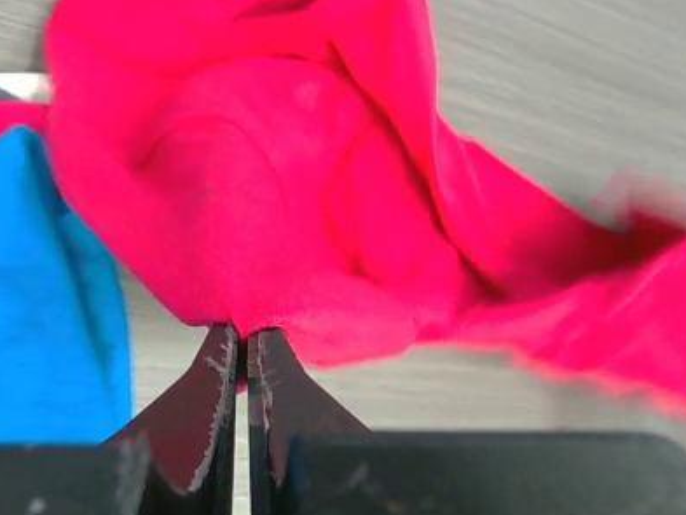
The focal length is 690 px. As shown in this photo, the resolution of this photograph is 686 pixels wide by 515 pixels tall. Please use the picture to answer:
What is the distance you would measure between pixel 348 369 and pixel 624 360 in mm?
169

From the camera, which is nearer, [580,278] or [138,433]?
[138,433]

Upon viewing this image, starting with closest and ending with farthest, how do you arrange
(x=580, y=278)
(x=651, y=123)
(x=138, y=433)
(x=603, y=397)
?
(x=138, y=433) → (x=580, y=278) → (x=603, y=397) → (x=651, y=123)

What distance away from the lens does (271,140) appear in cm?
34.6

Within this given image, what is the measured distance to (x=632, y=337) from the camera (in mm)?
436

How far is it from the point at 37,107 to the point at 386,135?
0.664 feet

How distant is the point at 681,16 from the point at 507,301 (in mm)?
385

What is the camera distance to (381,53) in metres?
0.38

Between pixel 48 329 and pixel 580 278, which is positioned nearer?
pixel 48 329

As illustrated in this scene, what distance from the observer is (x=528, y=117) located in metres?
0.52

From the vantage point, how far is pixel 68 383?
23.8 centimetres

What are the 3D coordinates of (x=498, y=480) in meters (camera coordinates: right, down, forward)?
(0.007, 0.011, 0.034)

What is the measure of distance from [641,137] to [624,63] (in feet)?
0.20

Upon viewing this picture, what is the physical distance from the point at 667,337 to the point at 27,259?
37.7cm

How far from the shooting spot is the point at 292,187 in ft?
1.18

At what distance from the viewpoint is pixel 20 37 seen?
1.056 feet

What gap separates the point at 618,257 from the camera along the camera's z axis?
1.556 feet

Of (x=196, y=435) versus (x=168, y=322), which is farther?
(x=168, y=322)

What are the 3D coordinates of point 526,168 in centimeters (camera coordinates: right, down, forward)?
(13.0, -6.4, 51.0)

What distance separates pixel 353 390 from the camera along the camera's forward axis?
408mm

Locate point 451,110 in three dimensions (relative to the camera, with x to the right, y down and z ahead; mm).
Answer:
(72, -100, 476)

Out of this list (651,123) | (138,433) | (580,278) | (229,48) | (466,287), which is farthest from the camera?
(651,123)

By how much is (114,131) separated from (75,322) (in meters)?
0.10
